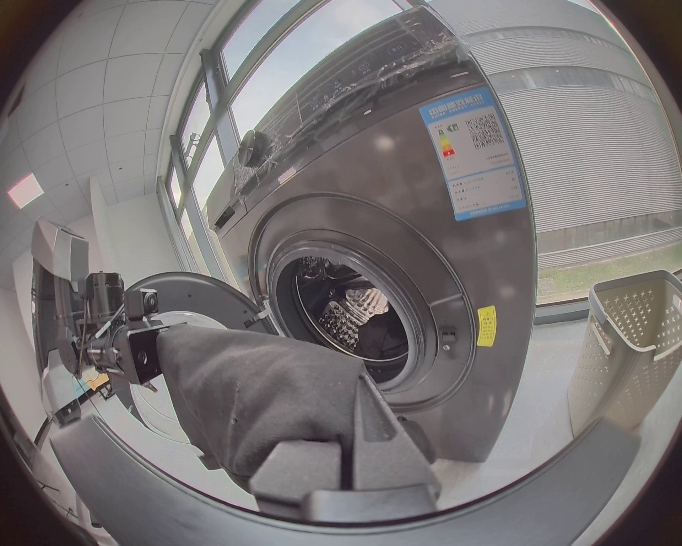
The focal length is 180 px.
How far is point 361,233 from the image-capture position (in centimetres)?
21.8

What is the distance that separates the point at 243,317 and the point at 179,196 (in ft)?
10.569

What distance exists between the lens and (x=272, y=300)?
1.301 feet

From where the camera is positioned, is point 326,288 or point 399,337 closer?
point 399,337

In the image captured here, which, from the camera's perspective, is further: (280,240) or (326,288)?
(326,288)

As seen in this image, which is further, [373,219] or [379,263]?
[379,263]

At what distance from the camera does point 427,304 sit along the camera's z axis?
0.211m

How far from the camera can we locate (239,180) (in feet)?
0.922

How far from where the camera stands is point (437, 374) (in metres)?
0.235

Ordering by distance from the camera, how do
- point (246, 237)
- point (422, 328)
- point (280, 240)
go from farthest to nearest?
1. point (246, 237)
2. point (280, 240)
3. point (422, 328)

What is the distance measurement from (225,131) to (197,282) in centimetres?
154.7

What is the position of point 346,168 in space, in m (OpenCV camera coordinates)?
(0.006, -0.113, 0.185)

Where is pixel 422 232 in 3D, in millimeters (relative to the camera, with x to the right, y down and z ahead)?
(80, -40, 173)

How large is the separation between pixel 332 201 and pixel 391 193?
0.242 feet

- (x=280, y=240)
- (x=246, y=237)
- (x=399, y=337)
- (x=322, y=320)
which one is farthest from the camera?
(x=322, y=320)

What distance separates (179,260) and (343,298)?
11.981 feet

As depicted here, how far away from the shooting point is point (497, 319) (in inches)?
6.22

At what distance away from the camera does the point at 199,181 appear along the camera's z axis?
5.967 ft

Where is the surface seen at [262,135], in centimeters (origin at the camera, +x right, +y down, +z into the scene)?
(-11.8, -20.5, 22.3)

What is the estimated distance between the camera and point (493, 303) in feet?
0.512

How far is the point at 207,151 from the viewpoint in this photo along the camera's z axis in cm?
151.1

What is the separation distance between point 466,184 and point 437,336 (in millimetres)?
181

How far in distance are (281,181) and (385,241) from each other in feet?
0.545
